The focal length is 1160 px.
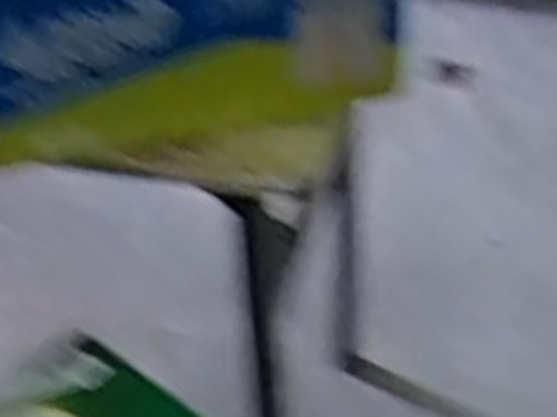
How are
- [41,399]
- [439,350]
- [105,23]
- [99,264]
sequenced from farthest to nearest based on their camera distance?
[99,264] > [439,350] > [41,399] > [105,23]

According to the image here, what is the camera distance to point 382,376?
66.86 inches

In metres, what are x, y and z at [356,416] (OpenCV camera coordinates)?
(0.107, 0.285, 1.599)

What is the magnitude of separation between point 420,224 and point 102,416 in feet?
2.97

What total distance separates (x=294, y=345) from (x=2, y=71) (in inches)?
34.58

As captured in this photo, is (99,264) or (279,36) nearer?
(279,36)

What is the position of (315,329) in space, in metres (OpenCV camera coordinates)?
(0.054, 0.176, 1.698)

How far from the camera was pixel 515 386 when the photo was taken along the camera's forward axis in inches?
65.63

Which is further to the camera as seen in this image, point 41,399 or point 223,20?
point 41,399

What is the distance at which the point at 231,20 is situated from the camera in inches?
35.48

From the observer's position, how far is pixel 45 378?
1.09 m

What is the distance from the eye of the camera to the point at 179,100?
3.745ft

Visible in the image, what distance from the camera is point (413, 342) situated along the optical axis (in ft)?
5.66

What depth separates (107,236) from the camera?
2063 millimetres

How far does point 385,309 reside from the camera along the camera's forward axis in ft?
5.72

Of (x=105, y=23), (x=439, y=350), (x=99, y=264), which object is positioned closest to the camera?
(x=105, y=23)

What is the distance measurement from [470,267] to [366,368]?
24.7cm

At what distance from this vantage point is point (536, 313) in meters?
1.77

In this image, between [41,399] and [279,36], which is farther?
[41,399]

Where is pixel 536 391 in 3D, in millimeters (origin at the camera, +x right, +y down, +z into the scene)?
(373, 266, 1661)

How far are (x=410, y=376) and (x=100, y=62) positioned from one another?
36.67 inches

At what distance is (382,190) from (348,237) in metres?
0.19

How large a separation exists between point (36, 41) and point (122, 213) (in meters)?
1.14
